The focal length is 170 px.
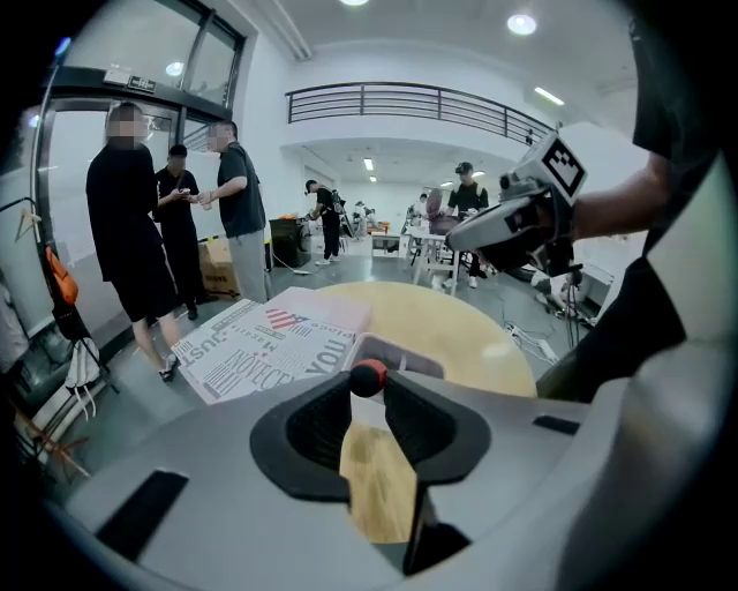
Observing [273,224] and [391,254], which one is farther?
[391,254]

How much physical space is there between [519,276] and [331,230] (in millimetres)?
3638

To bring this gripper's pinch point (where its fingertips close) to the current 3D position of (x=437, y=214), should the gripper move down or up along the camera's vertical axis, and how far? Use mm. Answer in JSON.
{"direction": "up", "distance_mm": 838}

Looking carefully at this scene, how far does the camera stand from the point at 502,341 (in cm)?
32.4

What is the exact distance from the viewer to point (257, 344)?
0.679 ft

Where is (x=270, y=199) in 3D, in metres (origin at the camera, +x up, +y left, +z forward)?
(1.708, 1.802, 2.790)

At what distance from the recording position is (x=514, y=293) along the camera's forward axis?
2254mm

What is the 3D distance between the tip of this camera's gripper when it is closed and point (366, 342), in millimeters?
117

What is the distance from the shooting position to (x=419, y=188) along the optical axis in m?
4.743

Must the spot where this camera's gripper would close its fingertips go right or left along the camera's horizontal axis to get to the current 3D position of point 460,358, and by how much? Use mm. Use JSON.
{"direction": "right", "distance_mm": 171}

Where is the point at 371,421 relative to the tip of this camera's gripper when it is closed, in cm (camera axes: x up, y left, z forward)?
(-11.6, 0.1, 8.1)

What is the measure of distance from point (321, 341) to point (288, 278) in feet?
8.005

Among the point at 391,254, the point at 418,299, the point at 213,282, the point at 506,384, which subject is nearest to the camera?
the point at 506,384

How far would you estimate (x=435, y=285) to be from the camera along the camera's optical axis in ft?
8.023

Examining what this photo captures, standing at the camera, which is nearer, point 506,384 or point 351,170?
point 506,384

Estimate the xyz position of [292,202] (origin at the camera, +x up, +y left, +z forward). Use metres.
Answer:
(2.044, 1.730, 3.614)

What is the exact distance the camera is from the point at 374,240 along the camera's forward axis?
362.1cm

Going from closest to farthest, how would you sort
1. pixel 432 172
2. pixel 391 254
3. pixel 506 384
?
1. pixel 506 384
2. pixel 391 254
3. pixel 432 172

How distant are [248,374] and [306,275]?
2.507 m

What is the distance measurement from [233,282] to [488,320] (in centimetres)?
223.2

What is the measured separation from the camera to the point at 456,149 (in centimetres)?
274.1

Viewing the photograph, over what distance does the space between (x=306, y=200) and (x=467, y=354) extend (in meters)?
5.165

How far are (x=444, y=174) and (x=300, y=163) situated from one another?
4099 mm

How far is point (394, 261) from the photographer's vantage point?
3.352m

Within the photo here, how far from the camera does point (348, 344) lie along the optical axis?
22.5 cm

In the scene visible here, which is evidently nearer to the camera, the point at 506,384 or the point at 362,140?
the point at 506,384

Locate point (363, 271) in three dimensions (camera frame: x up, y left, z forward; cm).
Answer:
(29.6, 4.5, 278.3)
